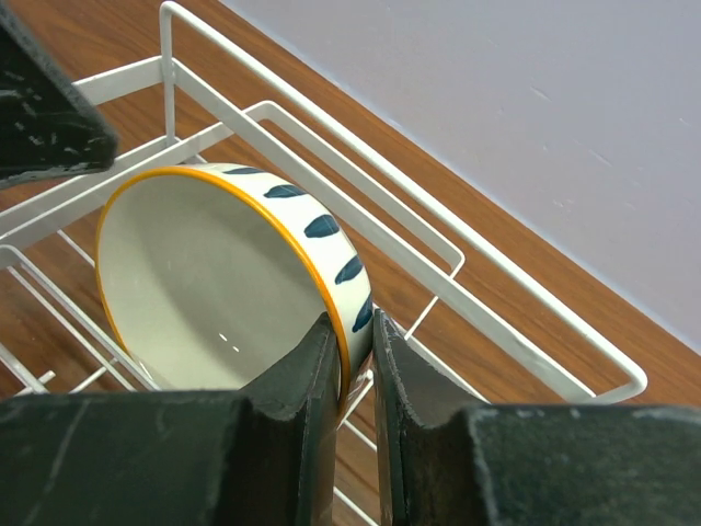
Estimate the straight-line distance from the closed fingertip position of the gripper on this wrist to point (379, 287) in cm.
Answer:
16.4

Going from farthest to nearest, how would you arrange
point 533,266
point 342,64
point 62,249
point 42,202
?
point 342,64
point 533,266
point 62,249
point 42,202

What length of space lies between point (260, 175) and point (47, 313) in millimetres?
182

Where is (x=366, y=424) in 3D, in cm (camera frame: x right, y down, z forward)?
(0.4, 9.2, 25.7)

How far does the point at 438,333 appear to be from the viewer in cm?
30.6

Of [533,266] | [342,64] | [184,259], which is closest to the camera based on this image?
[184,259]

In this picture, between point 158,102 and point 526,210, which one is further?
point 526,210

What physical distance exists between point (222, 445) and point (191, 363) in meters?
0.16

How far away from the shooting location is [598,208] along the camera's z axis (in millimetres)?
362

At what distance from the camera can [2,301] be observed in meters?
0.23

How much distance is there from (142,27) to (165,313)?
33.9cm

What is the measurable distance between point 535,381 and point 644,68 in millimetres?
230

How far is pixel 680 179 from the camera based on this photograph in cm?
31.8

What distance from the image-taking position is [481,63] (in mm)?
349

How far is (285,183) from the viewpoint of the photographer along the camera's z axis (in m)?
0.14

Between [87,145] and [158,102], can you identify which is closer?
[87,145]

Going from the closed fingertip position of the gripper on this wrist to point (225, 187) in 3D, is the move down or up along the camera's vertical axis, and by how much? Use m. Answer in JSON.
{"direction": "up", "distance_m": 0.041}

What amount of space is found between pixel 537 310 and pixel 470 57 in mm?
214

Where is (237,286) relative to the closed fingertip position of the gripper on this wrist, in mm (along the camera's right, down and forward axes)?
(-47, -11, 21)

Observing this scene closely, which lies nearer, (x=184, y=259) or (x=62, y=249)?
(x=184, y=259)

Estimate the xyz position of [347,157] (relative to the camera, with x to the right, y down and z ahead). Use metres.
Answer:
(-0.010, -0.098, 0.377)

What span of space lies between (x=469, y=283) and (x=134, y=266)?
0.25 metres

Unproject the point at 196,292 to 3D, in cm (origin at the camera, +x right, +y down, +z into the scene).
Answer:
(-6.6, 0.9, 17.5)

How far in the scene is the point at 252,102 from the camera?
37.8cm

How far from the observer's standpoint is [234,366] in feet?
0.59

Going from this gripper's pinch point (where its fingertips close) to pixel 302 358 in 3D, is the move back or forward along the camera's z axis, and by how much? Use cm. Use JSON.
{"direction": "back", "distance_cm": 5.0}

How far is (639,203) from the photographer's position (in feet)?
1.12
